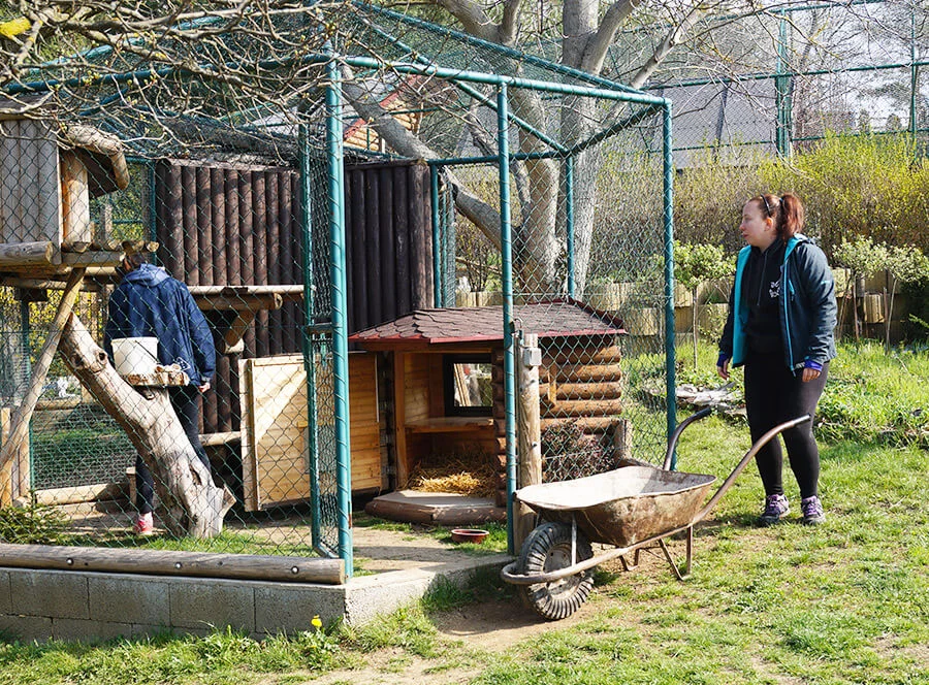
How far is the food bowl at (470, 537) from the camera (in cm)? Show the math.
Edges: (450, 535), (488, 536)
Physical span ≈ 22.3 cm
Span in the image = √((488 - 450)² + (536 - 535)²) = 38 px
Focal length ≈ 1010 px
Depth = focal length · physical span / span in the image = 1010 · 22.3 / 38 = 592.7 cm
